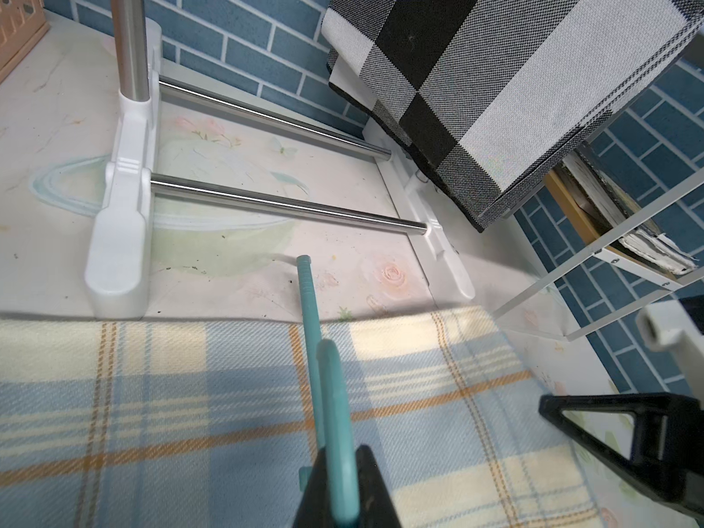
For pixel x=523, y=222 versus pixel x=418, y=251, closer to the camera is pixel x=418, y=251.
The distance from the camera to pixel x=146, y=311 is 230 millimetres.
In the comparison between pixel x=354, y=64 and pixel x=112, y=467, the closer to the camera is pixel x=112, y=467.
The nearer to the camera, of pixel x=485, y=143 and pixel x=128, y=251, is pixel x=128, y=251.
